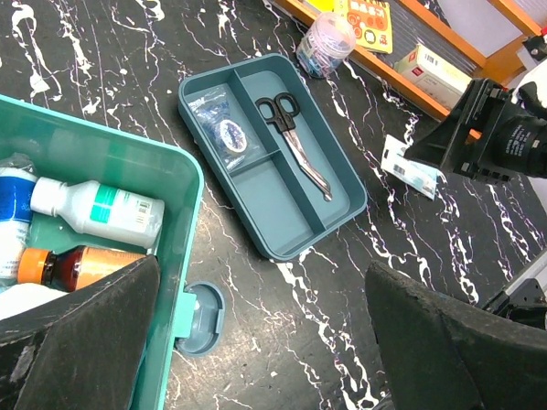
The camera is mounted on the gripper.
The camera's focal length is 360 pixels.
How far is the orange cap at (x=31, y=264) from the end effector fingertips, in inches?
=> Approx. 8.1 inches.
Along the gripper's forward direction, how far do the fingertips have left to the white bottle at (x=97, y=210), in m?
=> Approx. 0.109 meters.
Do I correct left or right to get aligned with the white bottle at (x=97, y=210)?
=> Left.
